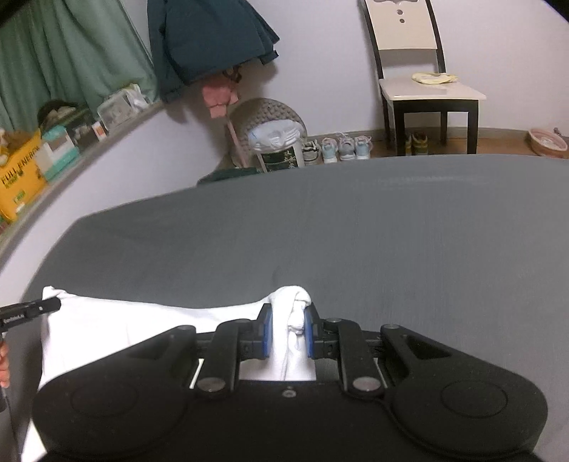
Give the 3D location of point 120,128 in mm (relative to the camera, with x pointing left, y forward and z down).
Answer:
(680, 836, -474)

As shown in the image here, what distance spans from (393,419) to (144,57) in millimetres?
1398

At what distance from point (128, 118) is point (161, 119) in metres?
0.173

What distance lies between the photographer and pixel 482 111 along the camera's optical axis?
1.220 meters

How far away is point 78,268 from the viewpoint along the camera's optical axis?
43.6 cm

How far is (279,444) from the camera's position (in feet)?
0.139

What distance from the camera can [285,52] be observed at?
115.6 centimetres

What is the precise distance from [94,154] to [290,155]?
2.883ft

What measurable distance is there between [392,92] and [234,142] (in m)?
0.918

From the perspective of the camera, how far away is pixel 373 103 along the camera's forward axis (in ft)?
4.370

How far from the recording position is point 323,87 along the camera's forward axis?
1.295 m

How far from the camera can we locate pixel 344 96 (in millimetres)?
1325

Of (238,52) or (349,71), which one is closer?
(238,52)

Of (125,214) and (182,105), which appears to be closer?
(125,214)

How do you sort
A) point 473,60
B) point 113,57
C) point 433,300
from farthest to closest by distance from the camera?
point 473,60, point 113,57, point 433,300

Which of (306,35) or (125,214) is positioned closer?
(125,214)

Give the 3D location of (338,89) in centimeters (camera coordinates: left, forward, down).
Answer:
(-27.7, 129.7, -88.8)

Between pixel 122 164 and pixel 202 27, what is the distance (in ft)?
2.215

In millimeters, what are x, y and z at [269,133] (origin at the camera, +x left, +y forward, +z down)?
(101, 1272, -578)

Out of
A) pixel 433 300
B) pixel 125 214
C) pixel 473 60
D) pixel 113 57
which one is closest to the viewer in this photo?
pixel 433 300

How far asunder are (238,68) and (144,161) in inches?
27.32

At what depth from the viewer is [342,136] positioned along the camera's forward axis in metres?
1.406

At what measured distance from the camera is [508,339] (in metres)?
0.161
